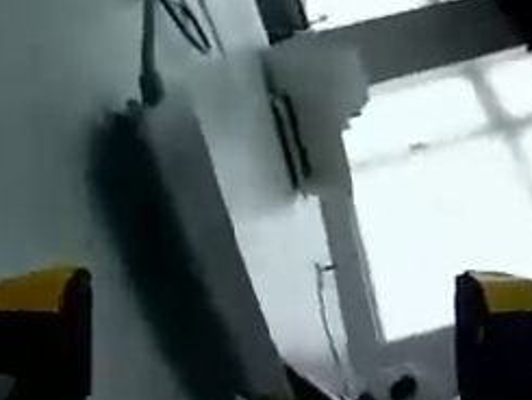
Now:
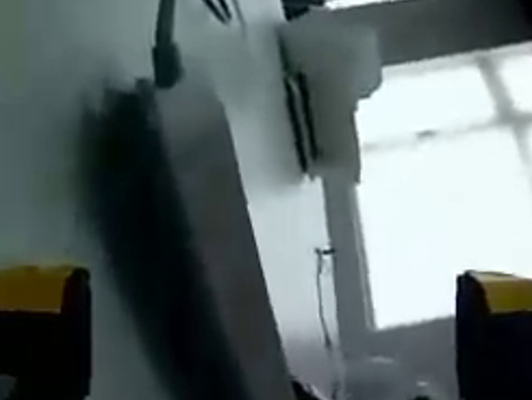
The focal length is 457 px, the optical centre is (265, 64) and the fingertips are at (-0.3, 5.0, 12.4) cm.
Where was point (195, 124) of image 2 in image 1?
[178, 136]
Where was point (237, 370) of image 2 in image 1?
[236, 364]
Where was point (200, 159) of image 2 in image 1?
[185, 168]
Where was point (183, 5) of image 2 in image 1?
[164, 41]
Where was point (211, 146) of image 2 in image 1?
[193, 156]
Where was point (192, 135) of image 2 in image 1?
[176, 147]
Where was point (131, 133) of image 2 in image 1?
[127, 149]
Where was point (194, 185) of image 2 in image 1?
[181, 192]
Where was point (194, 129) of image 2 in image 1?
[178, 141]
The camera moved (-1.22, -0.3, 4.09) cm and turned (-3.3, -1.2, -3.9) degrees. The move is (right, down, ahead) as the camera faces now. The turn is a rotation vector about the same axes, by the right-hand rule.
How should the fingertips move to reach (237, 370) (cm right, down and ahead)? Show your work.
In image 1: (236, 364)
Lens distortion: too large to triangulate
Estimated depth ≈ 17.4 cm
Right of the camera ≈ -1.3 cm
Down from the camera ≈ 13.9 cm
Offset = (right, down, depth) - fingertips = (-1.3, 13.9, 17.4) - (-0.3, 5.0, 12.4) = (-1.0, 8.9, 5.0) cm
Between the fingers? no
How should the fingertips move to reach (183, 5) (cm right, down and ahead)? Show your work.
In image 1: (164, 41)
Lens distortion: small
Without the rotation = (164, 41) rotated by (3.3, 1.2, 3.9) degrees = (176, 8)
Shift in x = 176 - 183 = -7 px, too small to triangulate
Estimated depth ≈ 30.8 cm
Right of the camera ≈ -5.7 cm
Down from the camera ≈ -4.1 cm
Offset = (right, down, depth) - fingertips = (-5.7, -4.1, 30.8) - (-0.3, 5.0, 12.4) = (-5.4, -9.1, 18.4) cm
Between the fingers? no
